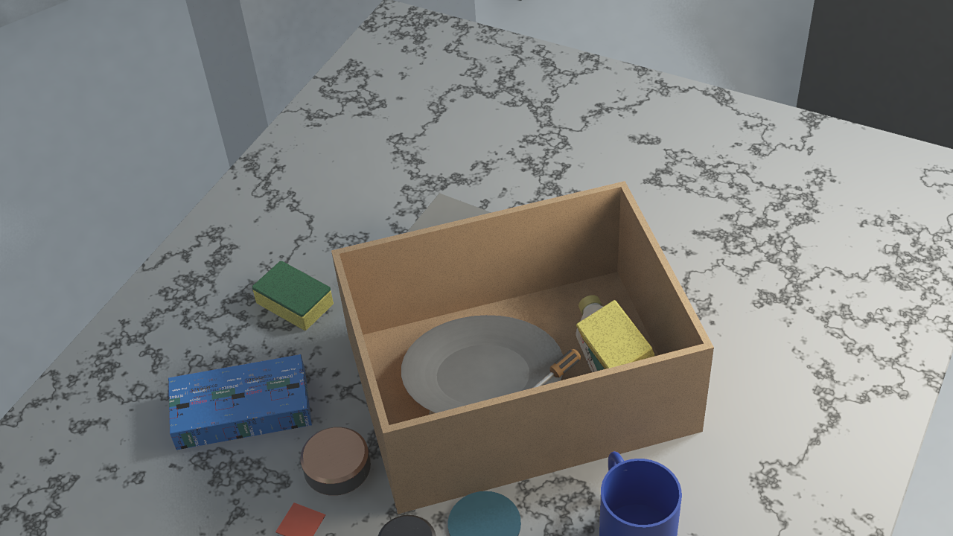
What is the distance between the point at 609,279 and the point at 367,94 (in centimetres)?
57.2

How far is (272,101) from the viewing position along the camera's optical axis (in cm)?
253.4

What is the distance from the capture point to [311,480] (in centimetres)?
156.9

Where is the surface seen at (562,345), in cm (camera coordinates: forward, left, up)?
(172.1, -11.6, -10.5)

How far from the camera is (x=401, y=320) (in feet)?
5.754

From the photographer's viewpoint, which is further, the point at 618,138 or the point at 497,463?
the point at 618,138

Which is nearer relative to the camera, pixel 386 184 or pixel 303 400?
pixel 303 400

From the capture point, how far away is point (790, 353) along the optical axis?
1.695 metres

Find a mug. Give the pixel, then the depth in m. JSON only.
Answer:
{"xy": [639, 499], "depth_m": 1.537}

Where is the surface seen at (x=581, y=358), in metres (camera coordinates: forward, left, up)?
(1.705, -0.141, -0.121)

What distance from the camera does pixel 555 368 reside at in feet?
5.169

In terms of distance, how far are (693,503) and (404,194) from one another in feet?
2.214

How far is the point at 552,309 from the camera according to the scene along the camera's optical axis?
1766mm

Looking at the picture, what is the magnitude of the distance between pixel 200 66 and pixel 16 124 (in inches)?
20.26

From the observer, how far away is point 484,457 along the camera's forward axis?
1.524 metres

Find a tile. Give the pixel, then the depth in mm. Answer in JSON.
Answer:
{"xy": [300, 522], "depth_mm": 1556}

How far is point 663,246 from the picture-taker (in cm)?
184.0

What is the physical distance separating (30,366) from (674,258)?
1641 millimetres

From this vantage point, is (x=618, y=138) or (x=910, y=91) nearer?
(x=618, y=138)
